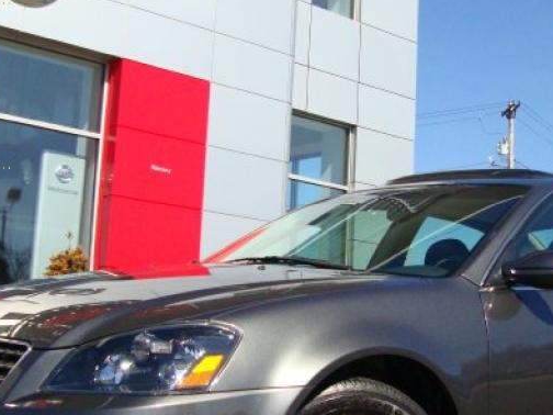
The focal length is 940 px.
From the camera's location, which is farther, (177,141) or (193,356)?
(177,141)

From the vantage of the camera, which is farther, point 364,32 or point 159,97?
point 364,32

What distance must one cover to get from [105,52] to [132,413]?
10.1 meters

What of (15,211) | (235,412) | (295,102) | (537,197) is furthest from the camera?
(295,102)

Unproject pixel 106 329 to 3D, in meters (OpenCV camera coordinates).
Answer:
(-0.50, 0.37, 2.84)

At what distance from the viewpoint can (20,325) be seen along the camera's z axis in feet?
9.95

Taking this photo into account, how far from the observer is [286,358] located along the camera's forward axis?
2.85 meters

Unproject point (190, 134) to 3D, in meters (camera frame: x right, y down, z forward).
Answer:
(-1.18, -1.00, 13.02)

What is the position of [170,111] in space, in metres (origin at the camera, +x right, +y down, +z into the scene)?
(-1.43, -1.30, 12.83)

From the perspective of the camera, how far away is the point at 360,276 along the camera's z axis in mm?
3460

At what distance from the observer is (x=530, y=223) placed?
3814mm

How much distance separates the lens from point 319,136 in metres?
15.2

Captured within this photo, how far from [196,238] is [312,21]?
4132 mm

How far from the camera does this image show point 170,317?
9.43 feet

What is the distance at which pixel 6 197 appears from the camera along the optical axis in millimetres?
11688

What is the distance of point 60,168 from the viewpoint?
12.2 m

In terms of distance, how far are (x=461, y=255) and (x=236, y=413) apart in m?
1.28

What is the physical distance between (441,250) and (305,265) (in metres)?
0.57

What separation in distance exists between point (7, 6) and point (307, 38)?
499 centimetres

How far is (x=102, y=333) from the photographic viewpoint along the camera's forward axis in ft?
9.30

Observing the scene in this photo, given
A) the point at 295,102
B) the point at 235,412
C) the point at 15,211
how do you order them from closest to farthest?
the point at 235,412, the point at 15,211, the point at 295,102

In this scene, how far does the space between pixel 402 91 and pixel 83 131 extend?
19.4ft

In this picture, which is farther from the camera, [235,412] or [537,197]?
[537,197]
